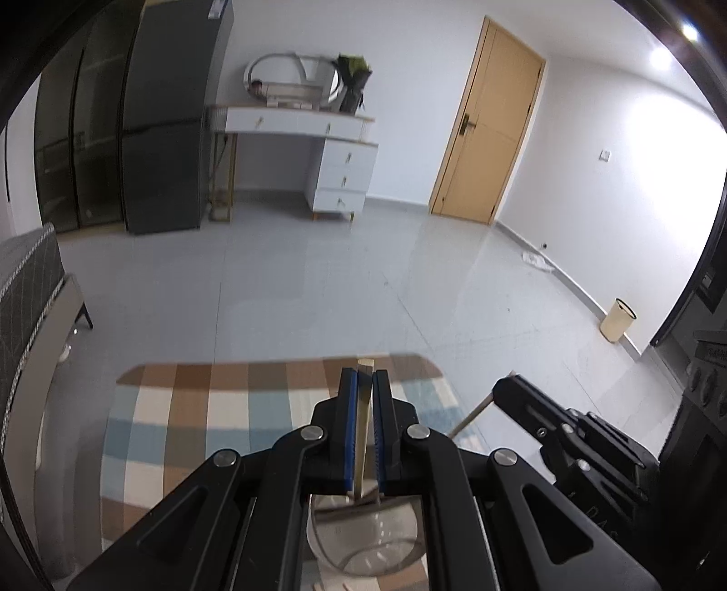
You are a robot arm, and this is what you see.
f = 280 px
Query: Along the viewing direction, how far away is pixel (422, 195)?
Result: about 236.7 centimetres
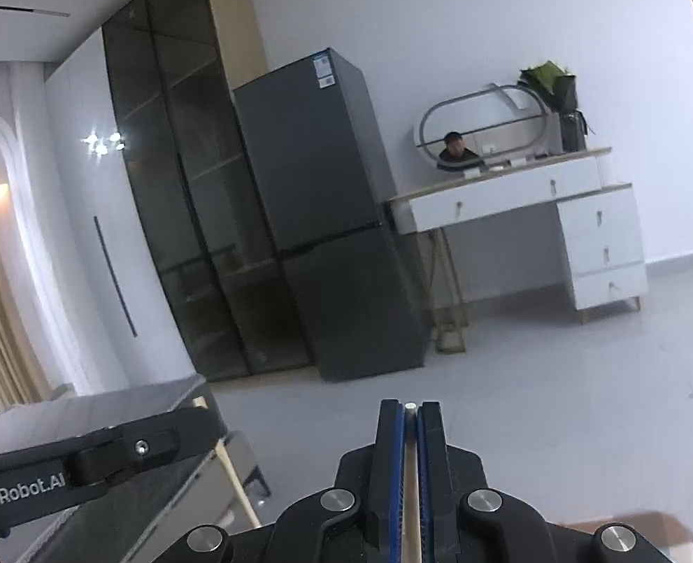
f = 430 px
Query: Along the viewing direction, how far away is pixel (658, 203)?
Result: about 175.0 centimetres
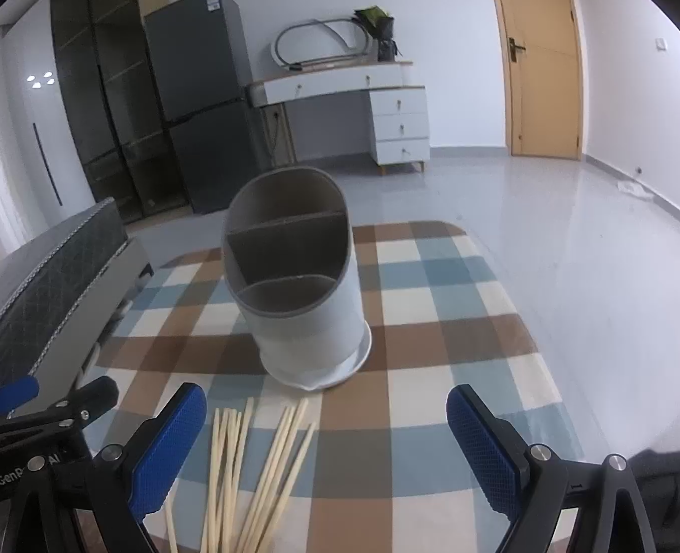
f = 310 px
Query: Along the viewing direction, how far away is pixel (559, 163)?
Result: about 204.9 centimetres
